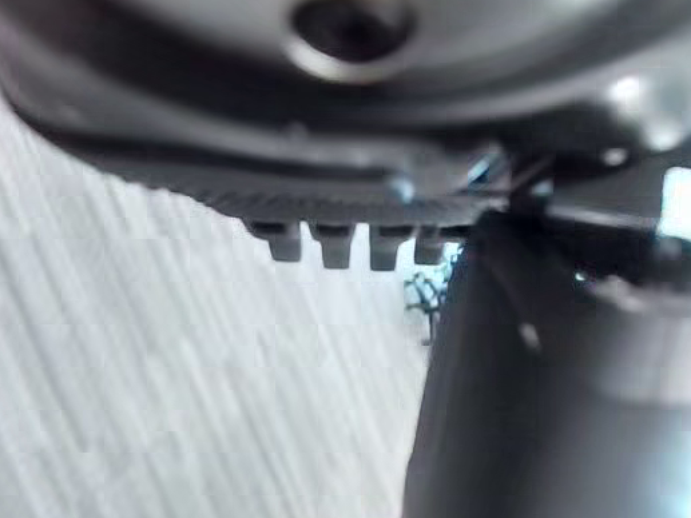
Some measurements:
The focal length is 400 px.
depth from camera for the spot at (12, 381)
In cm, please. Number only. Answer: 77.5
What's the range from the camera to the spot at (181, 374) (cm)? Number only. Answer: 105.1
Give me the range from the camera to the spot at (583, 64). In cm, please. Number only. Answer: 4.6
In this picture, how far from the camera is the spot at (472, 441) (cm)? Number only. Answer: 4.9
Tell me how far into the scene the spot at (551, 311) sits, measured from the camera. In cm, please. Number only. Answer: 4.5
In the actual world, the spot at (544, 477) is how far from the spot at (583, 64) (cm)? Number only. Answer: 4.8
